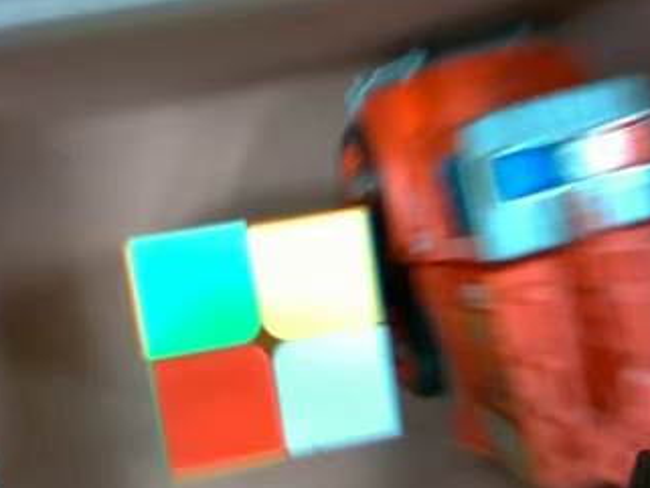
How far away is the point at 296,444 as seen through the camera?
0.123 m

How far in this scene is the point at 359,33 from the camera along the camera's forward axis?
0.150m

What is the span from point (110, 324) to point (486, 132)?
0.368 ft

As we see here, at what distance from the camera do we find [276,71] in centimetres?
16.9

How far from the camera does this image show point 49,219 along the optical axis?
172mm

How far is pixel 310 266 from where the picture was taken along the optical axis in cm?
12.1

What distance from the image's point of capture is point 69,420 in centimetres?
17.5

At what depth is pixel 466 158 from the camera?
120mm

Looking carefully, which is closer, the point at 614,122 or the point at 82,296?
the point at 614,122

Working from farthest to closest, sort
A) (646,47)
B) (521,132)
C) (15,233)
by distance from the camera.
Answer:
(15,233), (646,47), (521,132)

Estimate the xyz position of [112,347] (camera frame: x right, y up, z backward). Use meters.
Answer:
(-0.057, -0.028, -0.176)

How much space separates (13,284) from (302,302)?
0.093m

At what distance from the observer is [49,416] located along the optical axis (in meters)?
0.174

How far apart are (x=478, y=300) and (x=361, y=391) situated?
2.8cm

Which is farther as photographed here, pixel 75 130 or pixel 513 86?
pixel 75 130

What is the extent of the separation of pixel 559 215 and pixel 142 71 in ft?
0.305

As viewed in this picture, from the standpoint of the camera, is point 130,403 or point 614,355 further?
point 130,403

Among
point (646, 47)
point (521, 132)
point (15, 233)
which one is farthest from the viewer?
point (15, 233)

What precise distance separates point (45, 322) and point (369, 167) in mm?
97

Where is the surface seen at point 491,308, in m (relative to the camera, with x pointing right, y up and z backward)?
(0.030, -0.012, -0.120)

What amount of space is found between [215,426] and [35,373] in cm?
7.8

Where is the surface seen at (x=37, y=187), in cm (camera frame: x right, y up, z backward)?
(-7.6, 1.5, -17.1)

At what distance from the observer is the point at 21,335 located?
6.76 inches
